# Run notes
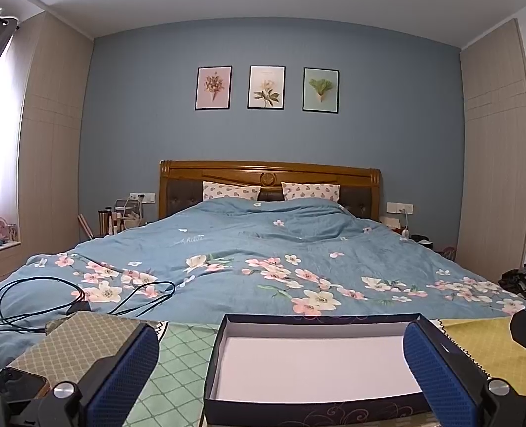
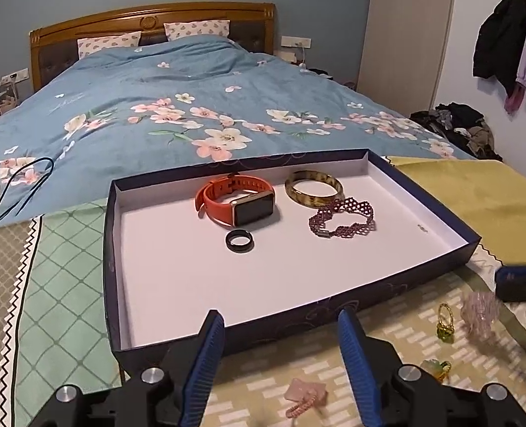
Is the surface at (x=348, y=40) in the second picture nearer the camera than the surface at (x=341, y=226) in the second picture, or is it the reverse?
The surface at (x=341, y=226) in the second picture
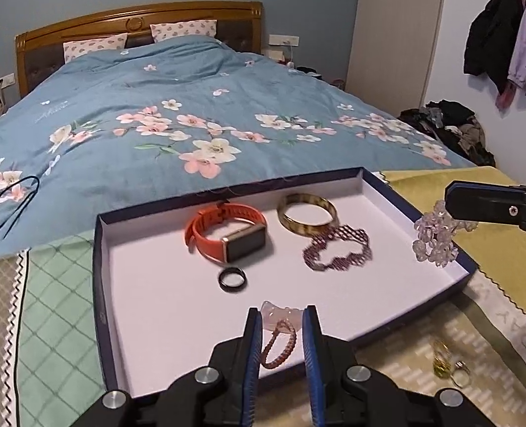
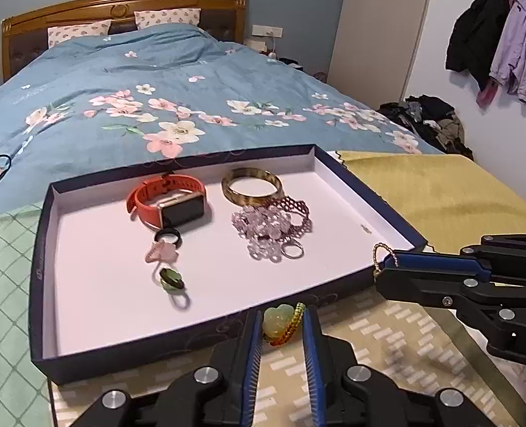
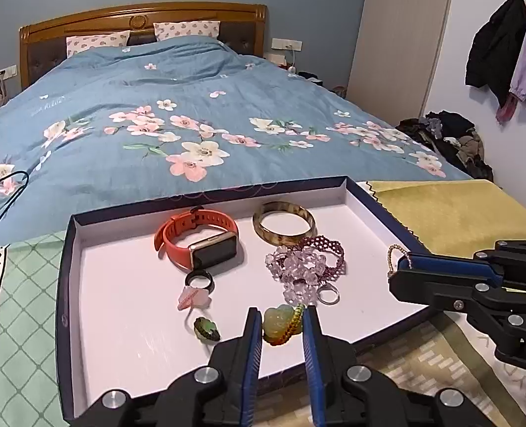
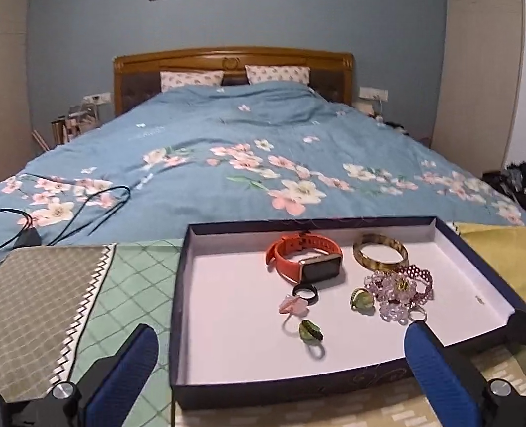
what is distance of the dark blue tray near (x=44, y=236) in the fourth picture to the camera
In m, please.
Approximately 0.2 meters
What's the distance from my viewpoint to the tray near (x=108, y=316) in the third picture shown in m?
Approximately 0.2 meters
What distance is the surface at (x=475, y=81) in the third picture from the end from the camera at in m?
Approximately 1.3 meters
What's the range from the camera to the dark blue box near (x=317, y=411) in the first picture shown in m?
Approximately 0.2 meters
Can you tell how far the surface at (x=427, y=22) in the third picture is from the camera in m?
Approximately 1.6 meters
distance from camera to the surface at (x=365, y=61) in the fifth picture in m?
Approximately 2.3 meters
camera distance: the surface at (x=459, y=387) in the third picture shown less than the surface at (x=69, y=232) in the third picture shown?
Yes
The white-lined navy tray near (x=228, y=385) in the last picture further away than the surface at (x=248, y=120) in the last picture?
No
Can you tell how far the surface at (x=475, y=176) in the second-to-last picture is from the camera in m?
Approximately 1.4 meters
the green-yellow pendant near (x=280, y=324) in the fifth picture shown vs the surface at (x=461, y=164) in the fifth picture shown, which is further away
The surface at (x=461, y=164) in the fifth picture shown
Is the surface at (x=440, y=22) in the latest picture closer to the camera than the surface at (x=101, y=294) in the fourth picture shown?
No
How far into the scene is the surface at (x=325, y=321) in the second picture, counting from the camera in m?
Approximately 0.2 meters
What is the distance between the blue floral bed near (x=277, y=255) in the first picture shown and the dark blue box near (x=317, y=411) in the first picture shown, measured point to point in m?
Approximately 0.8 meters
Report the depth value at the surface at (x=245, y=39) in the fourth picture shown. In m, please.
Approximately 2.2 meters
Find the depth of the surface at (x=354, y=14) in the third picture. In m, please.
Approximately 2.2 meters
